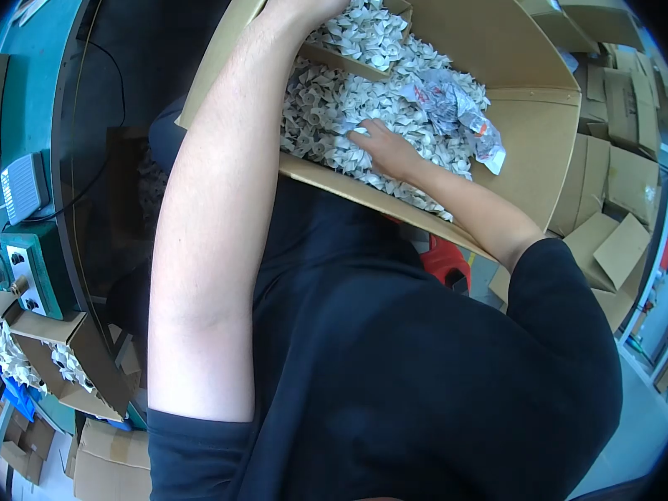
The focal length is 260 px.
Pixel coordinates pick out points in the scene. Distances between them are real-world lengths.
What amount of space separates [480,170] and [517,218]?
11.47 inches

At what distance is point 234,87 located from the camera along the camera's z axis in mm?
142

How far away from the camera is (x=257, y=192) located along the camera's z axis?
17.1cm

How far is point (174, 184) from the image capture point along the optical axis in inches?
5.82

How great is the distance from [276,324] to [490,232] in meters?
0.33

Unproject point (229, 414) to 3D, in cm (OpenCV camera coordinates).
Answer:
(-7.7, 12.2, 15.1)

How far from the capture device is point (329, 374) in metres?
0.20

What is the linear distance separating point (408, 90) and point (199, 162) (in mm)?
459

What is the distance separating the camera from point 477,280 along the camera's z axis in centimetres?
135.5

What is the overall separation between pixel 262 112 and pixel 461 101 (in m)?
0.44

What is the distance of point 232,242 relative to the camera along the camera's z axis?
0.17m

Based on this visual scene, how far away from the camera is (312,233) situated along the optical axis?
38.2cm

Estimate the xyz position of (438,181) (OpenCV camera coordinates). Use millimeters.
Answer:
(174, -114, 390)

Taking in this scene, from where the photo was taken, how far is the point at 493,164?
1.509 ft

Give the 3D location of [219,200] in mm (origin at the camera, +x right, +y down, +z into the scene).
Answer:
(-73, -33, 152)

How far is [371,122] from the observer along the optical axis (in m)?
0.43
